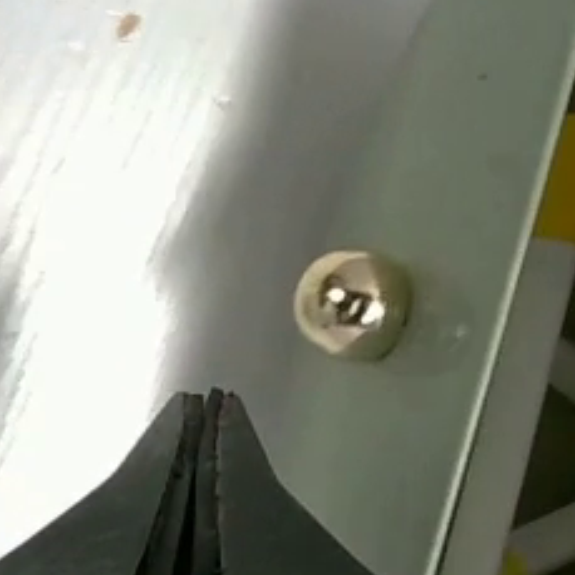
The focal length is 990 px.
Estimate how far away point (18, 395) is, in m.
0.229
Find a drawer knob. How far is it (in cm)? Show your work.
Location: (355, 292)
Endpoints: (298, 293), (406, 315)
Size in pixels = sqrt((406 - 298)^2 + (315 - 293)^2) = 110 px
Actual size ≈ 2.1 cm
Depth = focal length * actual size / size in pixels = 990 * 2.1 / 110 = 18.9 cm
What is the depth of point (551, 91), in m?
0.165
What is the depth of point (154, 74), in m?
0.234
